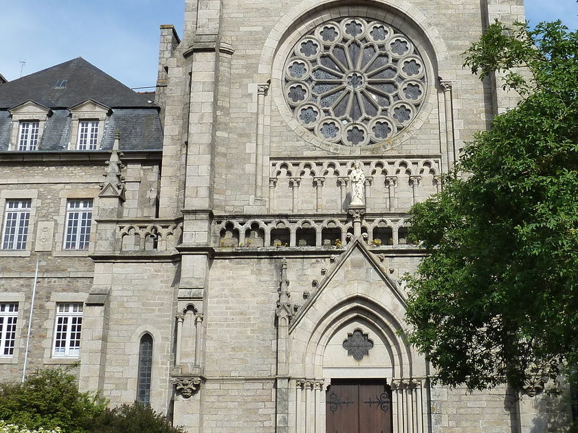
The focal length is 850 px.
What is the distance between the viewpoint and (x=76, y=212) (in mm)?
24143

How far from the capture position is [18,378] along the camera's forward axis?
2263 cm

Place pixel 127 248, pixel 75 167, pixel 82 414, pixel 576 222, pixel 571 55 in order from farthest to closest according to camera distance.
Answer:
pixel 75 167 > pixel 127 248 > pixel 82 414 > pixel 571 55 > pixel 576 222

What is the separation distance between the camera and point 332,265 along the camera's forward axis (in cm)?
1876

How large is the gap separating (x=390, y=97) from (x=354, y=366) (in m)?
6.85

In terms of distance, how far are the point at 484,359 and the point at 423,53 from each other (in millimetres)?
10501

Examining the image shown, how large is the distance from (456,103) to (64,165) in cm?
1128

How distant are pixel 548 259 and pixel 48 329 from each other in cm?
1745

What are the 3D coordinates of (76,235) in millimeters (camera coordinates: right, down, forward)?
(-5862, 513, 23912)

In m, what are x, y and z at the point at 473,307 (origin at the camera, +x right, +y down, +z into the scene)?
(2.32, 1.14, 10.72)

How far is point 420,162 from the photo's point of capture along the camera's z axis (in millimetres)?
20274

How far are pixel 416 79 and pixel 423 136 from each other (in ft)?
5.24

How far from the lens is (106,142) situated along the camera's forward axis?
24.8 meters

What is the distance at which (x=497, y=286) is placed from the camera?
31.8 ft

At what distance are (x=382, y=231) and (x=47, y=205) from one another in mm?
10103

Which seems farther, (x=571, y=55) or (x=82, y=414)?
(x=82, y=414)

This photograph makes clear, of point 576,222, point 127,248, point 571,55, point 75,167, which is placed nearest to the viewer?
point 576,222

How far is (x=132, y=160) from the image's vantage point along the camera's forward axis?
80.2ft

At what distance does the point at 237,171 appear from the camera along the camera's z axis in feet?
67.3

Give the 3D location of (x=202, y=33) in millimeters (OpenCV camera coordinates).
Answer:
(-2150, -4567, 21045)

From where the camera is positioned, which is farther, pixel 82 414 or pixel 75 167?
pixel 75 167

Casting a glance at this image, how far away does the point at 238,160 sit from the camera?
20.6 meters

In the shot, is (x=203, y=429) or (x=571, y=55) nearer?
(x=571, y=55)
